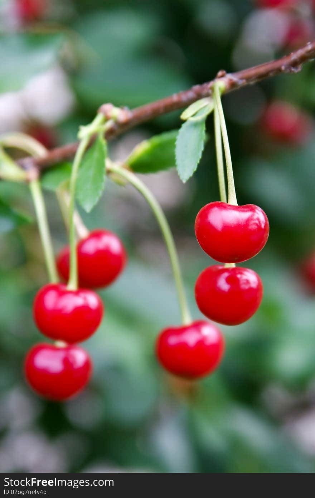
distance from the glossy red cherry at (231, 231) to the spot at (202, 368) is roughly 0.072 metres
From the viewpoint of this photo, the green leaf at (92, 175) is 0.235 metres away.
The depth at the cherry stem at (73, 194) is 0.237 metres.
Relative to the camera, the spot at (38, 48) sits at a depth of 0.326 metres.
